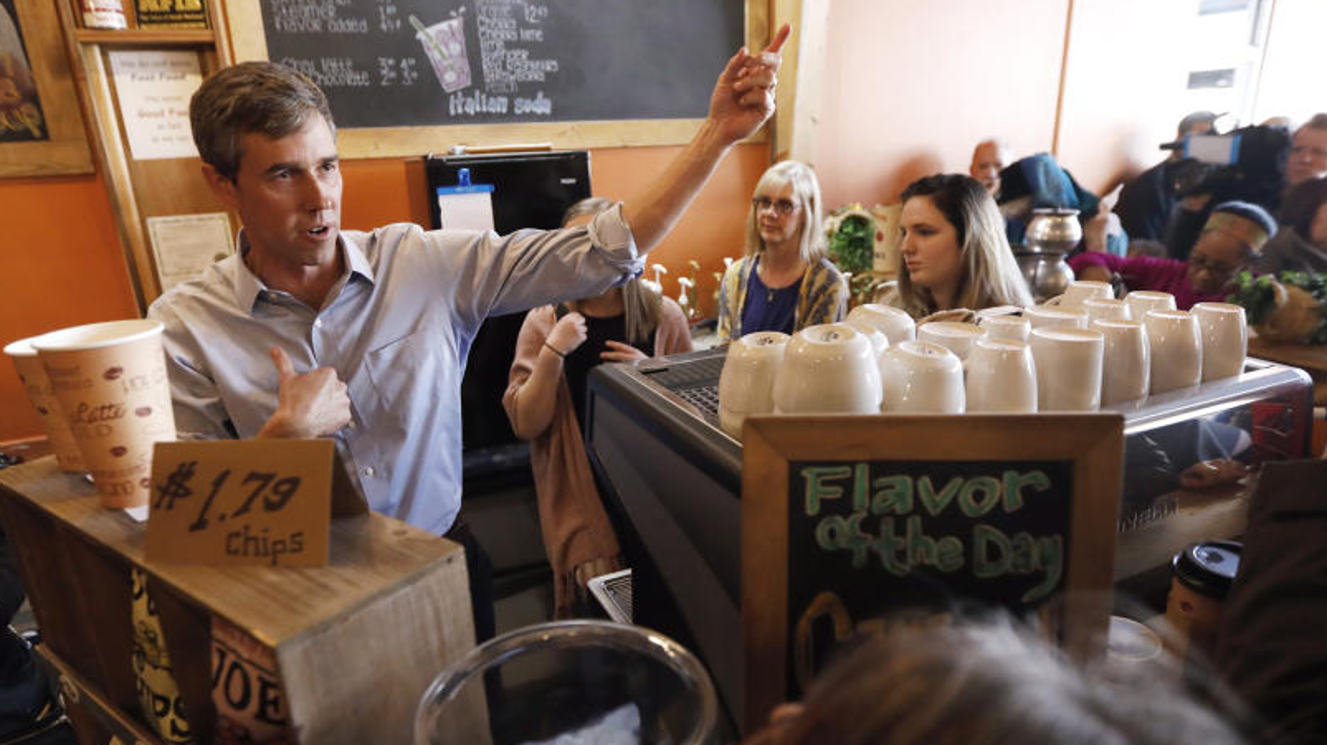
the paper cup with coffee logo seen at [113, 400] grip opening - 0.094 m
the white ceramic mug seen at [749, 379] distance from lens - 0.802 m
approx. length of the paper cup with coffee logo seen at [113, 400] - 0.162 m
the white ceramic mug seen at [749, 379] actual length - 0.107 m
